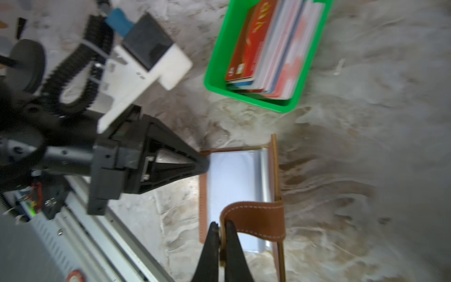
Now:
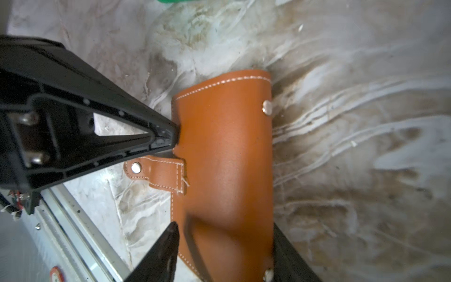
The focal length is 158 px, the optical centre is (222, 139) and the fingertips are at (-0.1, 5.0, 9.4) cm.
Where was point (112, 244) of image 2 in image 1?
[150, 250]
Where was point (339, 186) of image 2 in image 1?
[319, 221]
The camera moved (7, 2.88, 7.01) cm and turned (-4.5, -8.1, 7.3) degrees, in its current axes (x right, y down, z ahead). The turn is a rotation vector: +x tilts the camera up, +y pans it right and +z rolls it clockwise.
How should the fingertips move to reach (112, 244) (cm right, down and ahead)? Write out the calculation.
In image 1: (150, 250)
Lens distortion: small
Corrected for the turn = (150, 250) rotated by (4.5, 8.1, -7.3) degrees = (191, 234)
Shift in x = 191 - 112 = 79 px
Pixels from centre = 191 - 222 = -31 px
Depth = (focal length · move right - pixels from centre · move ahead) / shift = (158 · 7 - (-31) · 7.01) / 79 = (1106 - (-217.31)) / 79 = 1323.31 / 79 = 16.8 cm
Right of the camera ≈ -11.6 cm
Down from the camera ≈ 10.5 cm
From the fingertips = (right, down, depth) - fingertips = (-11.6, 10.5, 16.8) - (-0.1, 5.0, 9.4) = (-11.5, 5.5, 7.4) cm
Between the fingers? no
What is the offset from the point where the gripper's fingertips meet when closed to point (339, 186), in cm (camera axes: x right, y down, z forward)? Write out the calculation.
In image 1: (319, 221)
Lens distortion: small
Corrected for the turn = (319, 221) rotated by (4.5, 8.1, -7.3) degrees = (359, 199)
Shift in x = 359 - 339 = 20 px
Pixels from centre = 359 - 222 = 137 px
Depth = (focal length · move right - pixels from centre · move ahead) / shift = (158 · 7 - 137 · 7.01) / 20 = (1106 - 960.37) / 20 = 145.63 / 20 = 7.3 cm
Right of the camera = (x - centre x) · depth / focal length = (339 - 222) · 7.3 / 158 = 5.4 cm
Down from the camera = (y - centre y) · depth / focal length = (186 - 139) · 7.3 / 158 = 2.2 cm
From the fingertips = (right, down, depth) - fingertips = (5.4, 2.2, 7.3) - (-0.1, 5.0, 9.4) = (5.5, -2.8, -2.1) cm
Between the fingers? no
